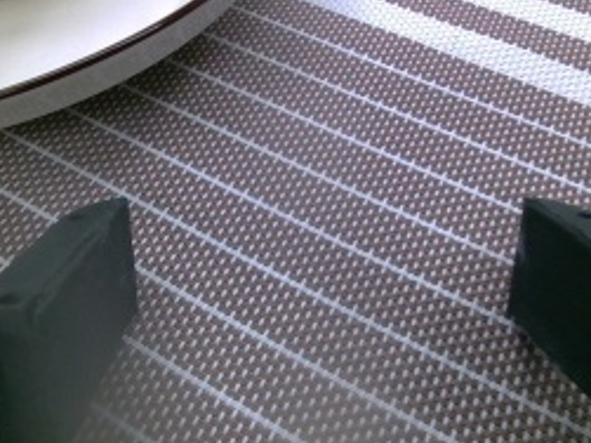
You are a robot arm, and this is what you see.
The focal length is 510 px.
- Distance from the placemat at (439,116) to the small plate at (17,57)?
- 106 mm
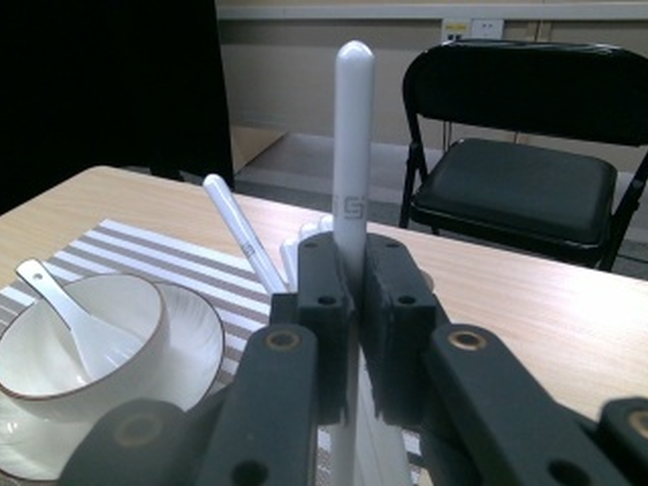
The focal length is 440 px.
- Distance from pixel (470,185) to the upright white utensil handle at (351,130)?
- 969 mm
